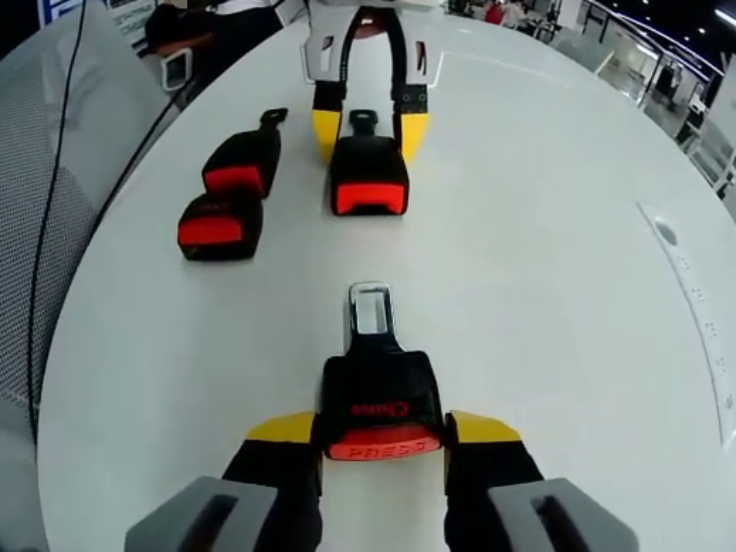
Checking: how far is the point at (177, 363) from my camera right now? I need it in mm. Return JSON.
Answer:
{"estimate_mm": 138}
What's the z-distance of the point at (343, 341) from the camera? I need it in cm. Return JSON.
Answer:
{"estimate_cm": 15.2}
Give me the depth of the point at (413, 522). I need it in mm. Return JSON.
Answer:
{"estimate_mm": 100}
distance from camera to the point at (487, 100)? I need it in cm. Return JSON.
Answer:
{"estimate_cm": 35.1}
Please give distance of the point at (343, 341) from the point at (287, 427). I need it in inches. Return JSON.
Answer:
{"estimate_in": 2.6}
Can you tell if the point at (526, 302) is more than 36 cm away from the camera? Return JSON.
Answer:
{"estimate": false}
